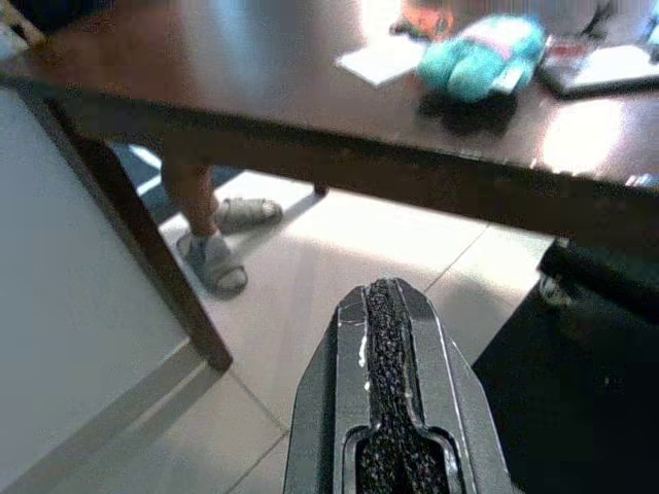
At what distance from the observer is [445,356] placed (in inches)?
2.86

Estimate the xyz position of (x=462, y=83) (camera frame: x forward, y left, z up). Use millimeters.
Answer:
(290, -88, 114)

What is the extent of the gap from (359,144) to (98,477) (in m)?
0.913

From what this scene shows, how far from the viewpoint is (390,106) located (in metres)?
0.319

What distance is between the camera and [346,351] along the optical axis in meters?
0.077

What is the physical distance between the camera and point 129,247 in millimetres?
691

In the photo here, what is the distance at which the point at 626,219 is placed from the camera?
26.5cm

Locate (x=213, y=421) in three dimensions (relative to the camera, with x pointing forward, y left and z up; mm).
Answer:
(907, 261, -369)

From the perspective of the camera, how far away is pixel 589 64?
0.325m

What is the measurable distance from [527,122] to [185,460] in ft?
2.902

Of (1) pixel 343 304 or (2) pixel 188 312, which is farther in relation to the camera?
(2) pixel 188 312

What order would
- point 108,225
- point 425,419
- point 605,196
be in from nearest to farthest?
point 425,419 < point 605,196 < point 108,225

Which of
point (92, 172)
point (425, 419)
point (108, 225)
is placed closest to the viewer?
point (425, 419)

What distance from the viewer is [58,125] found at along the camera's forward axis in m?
0.491

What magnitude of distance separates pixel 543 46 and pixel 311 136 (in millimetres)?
186

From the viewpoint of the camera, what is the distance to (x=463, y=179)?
292 millimetres

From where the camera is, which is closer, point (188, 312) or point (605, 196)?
point (605, 196)

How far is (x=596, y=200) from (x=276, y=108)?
0.236 meters

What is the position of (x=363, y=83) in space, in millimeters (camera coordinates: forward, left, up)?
(347, -24, 137)

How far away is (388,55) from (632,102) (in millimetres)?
193

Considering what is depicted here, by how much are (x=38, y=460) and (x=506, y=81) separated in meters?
0.991

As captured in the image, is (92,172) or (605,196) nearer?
(605,196)

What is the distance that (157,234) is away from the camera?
2.221 feet
